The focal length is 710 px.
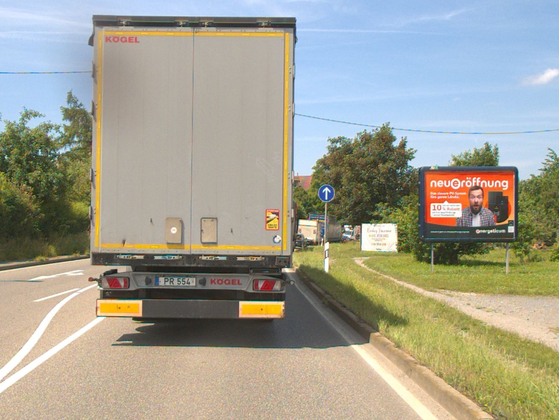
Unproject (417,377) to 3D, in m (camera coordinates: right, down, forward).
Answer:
(1.39, 1.61, 7.23)

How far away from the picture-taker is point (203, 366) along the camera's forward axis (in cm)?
797

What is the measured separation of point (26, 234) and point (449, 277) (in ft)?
56.2

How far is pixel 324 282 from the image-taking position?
1755cm

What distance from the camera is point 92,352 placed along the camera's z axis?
27.4ft

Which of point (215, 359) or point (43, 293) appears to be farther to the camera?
point (43, 293)

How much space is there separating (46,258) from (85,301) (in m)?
13.2

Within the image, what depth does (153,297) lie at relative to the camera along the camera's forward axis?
31.9 feet

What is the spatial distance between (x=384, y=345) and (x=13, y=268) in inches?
674

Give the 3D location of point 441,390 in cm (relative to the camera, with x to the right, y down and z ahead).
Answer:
(141, 150, 629)

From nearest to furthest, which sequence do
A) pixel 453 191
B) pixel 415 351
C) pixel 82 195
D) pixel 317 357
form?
pixel 415 351
pixel 317 357
pixel 453 191
pixel 82 195

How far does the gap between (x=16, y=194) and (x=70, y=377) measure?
2223cm

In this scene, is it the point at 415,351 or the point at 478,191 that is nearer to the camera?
the point at 415,351

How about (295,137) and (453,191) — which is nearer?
(295,137)

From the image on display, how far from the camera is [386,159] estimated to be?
5187 cm

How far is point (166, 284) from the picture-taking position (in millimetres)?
8904

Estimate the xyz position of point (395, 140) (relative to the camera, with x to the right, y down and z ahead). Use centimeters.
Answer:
(872, -496, 5425)

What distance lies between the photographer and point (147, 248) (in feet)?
28.6

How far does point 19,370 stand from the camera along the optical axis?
24.0 ft

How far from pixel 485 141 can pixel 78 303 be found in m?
53.1

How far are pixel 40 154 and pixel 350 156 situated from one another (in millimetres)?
24833

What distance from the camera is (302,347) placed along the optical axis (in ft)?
30.0

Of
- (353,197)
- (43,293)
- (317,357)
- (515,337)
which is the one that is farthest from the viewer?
(353,197)
